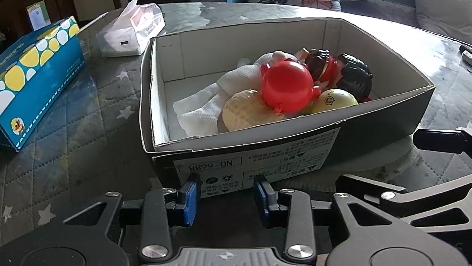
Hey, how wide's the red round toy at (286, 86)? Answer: Roughly 50 mm.
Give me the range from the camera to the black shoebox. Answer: About 198 mm from the camera.
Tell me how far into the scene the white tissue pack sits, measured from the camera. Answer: It's roughly 372 mm from the lens.
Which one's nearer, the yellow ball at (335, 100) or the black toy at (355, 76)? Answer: Going with the yellow ball.
